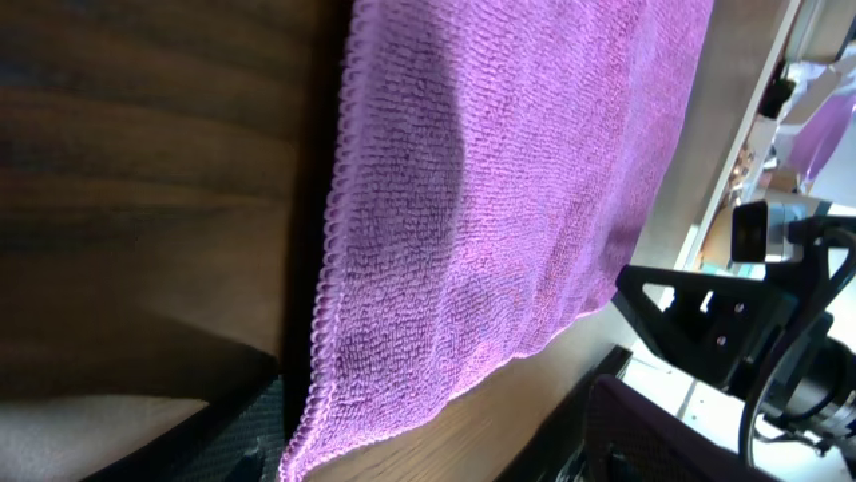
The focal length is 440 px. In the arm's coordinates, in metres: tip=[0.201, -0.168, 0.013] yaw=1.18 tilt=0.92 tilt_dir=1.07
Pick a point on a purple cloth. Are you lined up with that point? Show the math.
Purple cloth: at (515, 98)
Spot straight below the gripper: (381, 366)
Offset right in the image ≈ 0.066 m
Offset up in the image ≈ 0.049 m
Image right, in the arm's axes = (cos(yaw), sin(yaw)) = (cos(1.18), sin(1.18)) = (0.381, 0.925)
Image up, in the arm's axes = (-sin(yaw), cos(yaw)) = (-0.925, 0.381)
Move = offset right * image right + offset up * image up = 0.066 * (0.381, 0.925) + 0.049 * (-0.925, 0.381) = (-0.020, 0.080) m
Target = tip + move = (0.201, -0.168) + (-0.020, 0.080) = (0.181, -0.088) m
Length of the move = sqrt((-0.020)^2 + 0.080^2) = 0.082 m
Lined up (within 0.02 m)? 0.082 >= 0.02, so no
